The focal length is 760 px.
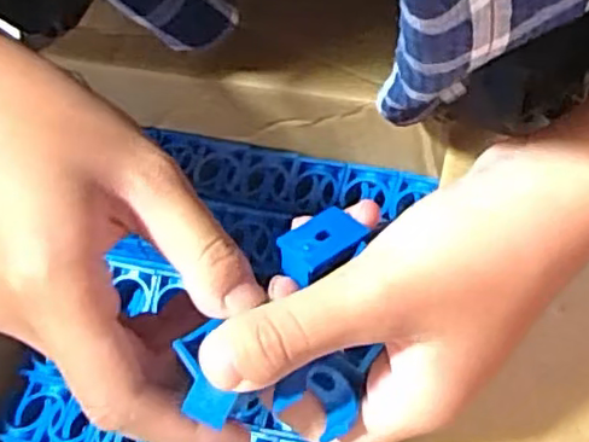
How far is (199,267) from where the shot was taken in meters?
0.227

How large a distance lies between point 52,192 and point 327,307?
0.081 metres

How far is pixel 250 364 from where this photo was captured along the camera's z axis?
0.667 feet

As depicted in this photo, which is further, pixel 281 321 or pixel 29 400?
pixel 29 400

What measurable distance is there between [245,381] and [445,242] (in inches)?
2.60

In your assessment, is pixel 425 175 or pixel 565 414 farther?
pixel 425 175

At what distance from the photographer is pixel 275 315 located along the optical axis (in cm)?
20.4

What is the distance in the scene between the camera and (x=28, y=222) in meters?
0.213

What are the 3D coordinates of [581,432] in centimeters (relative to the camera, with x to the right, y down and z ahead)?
(10.4, 7.7, 26.1)

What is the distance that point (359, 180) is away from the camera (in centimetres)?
36.2

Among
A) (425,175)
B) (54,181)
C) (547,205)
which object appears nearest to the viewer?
(547,205)

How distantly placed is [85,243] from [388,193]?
0.572 ft

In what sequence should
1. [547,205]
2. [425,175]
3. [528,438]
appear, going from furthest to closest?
1. [425,175]
2. [528,438]
3. [547,205]

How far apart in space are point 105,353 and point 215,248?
4.3 cm

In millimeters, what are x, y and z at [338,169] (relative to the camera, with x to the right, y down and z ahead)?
(22, -25, 368)

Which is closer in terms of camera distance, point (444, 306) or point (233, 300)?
point (444, 306)

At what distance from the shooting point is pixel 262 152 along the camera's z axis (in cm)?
37.9

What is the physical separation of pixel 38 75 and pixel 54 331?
0.078m

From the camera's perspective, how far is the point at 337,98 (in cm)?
32.9

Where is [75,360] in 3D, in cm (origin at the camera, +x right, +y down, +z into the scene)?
(-5.9, 3.8, 21.3)

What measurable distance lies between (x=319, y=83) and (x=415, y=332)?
0.514 feet

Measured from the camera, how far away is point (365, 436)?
232mm

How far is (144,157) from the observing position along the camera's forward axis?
0.767 ft
